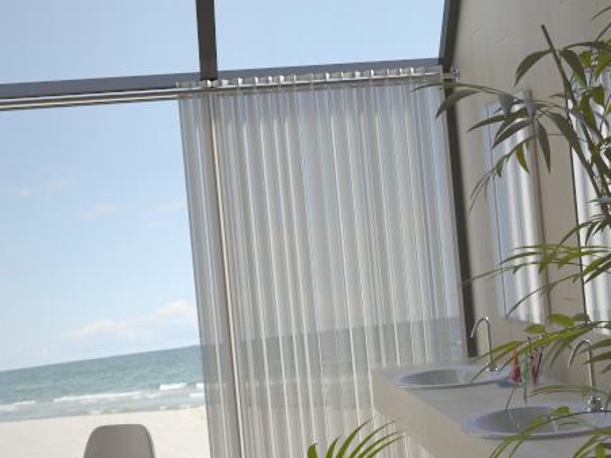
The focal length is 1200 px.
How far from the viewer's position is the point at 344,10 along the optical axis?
15.6m

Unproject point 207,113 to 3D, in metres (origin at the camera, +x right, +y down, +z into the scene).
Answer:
(-0.42, -0.51, 5.31)

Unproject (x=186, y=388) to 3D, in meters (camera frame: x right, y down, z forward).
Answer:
(-1.51, 2.04, 15.60)

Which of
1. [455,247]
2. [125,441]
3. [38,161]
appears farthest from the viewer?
[38,161]

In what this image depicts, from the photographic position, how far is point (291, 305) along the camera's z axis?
5380 millimetres

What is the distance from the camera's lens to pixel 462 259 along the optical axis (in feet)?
18.2

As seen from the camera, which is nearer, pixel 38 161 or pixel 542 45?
pixel 542 45

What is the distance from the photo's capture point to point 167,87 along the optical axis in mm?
5403

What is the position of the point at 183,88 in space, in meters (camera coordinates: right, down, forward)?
(-0.52, -0.61, 5.30)

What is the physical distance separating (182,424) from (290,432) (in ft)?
34.3

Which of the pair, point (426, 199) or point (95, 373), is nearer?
point (426, 199)

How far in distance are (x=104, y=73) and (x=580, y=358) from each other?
1228 cm

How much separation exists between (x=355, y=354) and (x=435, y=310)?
41 cm

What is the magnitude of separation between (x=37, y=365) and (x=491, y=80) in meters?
11.5

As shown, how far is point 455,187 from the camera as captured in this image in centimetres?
553

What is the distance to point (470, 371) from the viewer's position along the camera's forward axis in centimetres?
483

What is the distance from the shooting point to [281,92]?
17.5ft

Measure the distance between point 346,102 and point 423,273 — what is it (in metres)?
0.85

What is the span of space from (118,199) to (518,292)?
11374 millimetres

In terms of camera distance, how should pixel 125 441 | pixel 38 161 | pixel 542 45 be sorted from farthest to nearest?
pixel 38 161
pixel 125 441
pixel 542 45

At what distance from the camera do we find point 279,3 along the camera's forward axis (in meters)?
15.6

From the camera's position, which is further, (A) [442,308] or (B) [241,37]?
(B) [241,37]

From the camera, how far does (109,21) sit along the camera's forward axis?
51.2 feet
